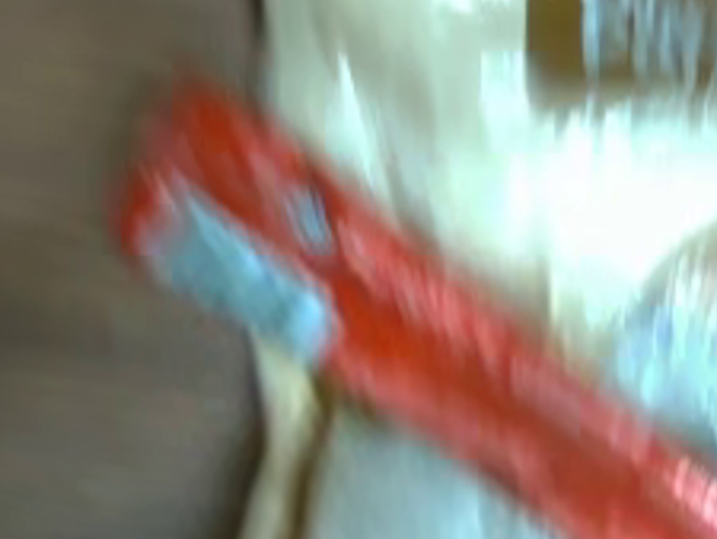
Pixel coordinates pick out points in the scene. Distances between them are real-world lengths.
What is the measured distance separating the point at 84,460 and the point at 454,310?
75mm

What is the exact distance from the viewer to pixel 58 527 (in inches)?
7.72

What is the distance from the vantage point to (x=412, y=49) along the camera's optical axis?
182mm

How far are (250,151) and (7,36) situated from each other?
0.160ft

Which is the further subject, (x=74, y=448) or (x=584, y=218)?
(x=74, y=448)

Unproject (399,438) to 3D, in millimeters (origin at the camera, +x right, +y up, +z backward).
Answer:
(7, -29, -180)

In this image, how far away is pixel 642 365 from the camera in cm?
17.9

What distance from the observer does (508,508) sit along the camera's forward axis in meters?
0.179

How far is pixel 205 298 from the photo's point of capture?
0.612 ft

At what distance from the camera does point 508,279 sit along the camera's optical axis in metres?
0.177

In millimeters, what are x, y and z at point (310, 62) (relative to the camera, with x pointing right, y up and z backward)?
(-9, 38, -186)

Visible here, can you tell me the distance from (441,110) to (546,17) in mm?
26

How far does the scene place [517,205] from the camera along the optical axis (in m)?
0.173

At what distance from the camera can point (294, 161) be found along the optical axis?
0.595 feet

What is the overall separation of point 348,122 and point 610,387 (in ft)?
0.212

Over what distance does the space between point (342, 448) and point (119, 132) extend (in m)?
0.070

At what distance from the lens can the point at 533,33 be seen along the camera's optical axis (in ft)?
0.596

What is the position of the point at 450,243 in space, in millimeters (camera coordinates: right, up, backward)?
(16, 4, -177)

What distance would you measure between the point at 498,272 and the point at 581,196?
0.063ft
